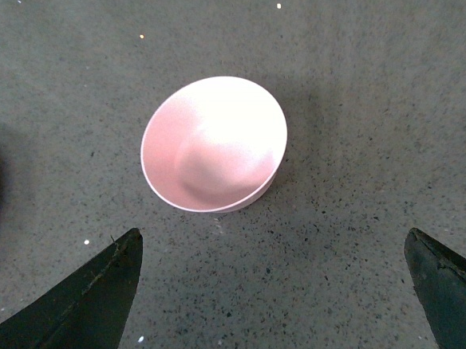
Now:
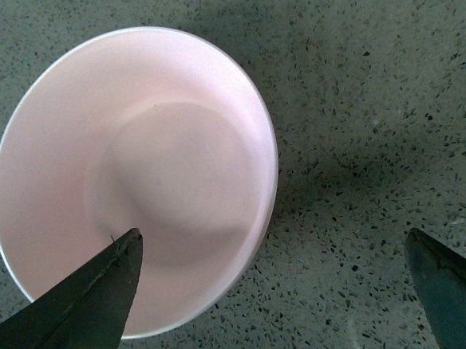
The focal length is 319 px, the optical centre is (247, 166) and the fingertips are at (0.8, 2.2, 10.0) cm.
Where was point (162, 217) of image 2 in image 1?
[216, 178]
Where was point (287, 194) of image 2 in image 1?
[290, 172]
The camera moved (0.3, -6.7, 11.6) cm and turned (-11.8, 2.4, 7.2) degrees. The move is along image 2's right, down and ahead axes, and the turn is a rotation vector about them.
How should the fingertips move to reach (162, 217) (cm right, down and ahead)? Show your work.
In image 1: (216, 178)
Lens distortion: small
With the camera's turn undone = (216, 178) rotated by (11.8, -2.4, -7.2) degrees = (200, 117)
Shift in y = 117 - 217 = -100 px
Pixels from centre = 117 - 166 = -49 px
Depth = (focal length · move down - pixels from centre · move ahead) / shift = (319 · (-6.7) - (-49) · 11.6) / (-100) = (-2137.3 - (-568.4)) / (-100) = -1568.9 / (-100) = 15.7 cm
Right of the camera = (x - centre x) · depth / focal length = (162 - 247) · 15.7 / 319 = -4.2 cm
Down from the camera = (y - centre y) · depth / focal length = (217 - 166) · 15.7 / 319 = 2.5 cm
From the fingertips = (right, down, depth) - fingertips = (-4.2, 2.5, 15.7) - (0.8, 2.2, 10.0) = (-5.0, 0.3, 5.7) cm
Between the fingers? no
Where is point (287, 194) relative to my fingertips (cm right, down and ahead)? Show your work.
In image 1: (290, 172)
Lens distortion: small
With the camera's turn undone = (290, 172) rotated by (11.8, -2.4, -7.2) degrees = (273, 101)
Shift in y = 101 - 194 = -93 px
Pixels from centre = 101 - 166 = -65 px
Depth = (focal length · move down - pixels from centre · move ahead) / shift = (319 · (-6.7) - (-65) · 11.6) / (-93) = (-2137.3 - (-754)) / (-93) = -1383.3 / (-93) = 14.9 cm
Right of the camera = (x - centre x) · depth / focal length = (287 - 247) · 14.9 / 319 = 1.9 cm
Down from the camera = (y - centre y) · depth / focal length = (194 - 166) · 14.9 / 319 = 1.3 cm
From the fingertips = (right, down, depth) - fingertips = (1.9, 1.3, 14.9) - (0.8, 2.2, 10.0) = (1.1, -0.9, 4.9) cm
Between the fingers? no
